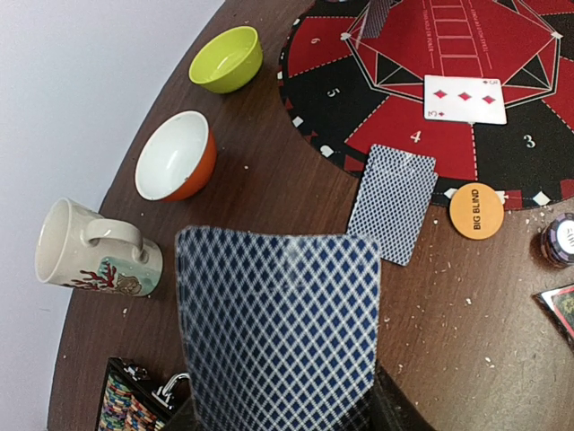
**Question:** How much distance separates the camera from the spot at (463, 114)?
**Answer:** roughly 9.9 in

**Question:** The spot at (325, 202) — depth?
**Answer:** roughly 11.3 in

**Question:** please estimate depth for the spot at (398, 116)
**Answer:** roughly 11.0 in

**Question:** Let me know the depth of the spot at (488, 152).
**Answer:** roughly 9.2 in

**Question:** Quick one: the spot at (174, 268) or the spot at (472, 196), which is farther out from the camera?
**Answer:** the spot at (174, 268)

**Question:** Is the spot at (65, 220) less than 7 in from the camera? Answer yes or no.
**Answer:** no

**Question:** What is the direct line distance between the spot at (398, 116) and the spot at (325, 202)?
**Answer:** roughly 4.6 in

